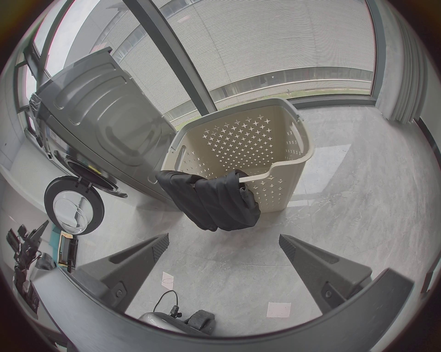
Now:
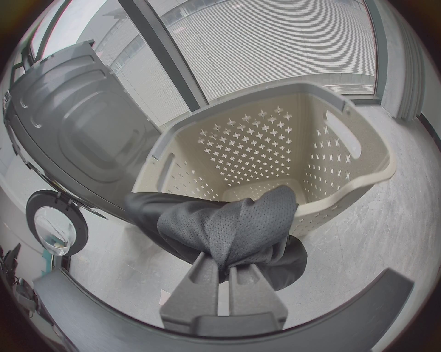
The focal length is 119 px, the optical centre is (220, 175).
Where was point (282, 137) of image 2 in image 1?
[264, 135]
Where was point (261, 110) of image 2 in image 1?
[247, 117]
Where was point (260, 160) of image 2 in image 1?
[249, 151]
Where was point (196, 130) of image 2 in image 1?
[202, 130]
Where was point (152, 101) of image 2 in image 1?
[161, 96]
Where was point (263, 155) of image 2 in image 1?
[251, 148]
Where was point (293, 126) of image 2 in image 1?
[272, 128]
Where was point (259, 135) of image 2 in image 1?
[247, 134]
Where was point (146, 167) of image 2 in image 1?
[168, 155]
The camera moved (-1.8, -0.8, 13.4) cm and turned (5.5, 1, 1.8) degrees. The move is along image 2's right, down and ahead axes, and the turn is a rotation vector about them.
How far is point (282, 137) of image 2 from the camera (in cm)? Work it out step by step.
Match in image 1: (264, 135)
Lens distortion: too large to triangulate
Depth by eye ≈ 29.4 cm
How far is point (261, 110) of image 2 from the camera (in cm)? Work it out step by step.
Match in image 1: (247, 117)
Lens distortion: too large to triangulate
Depth by eye ≈ 24.9 cm
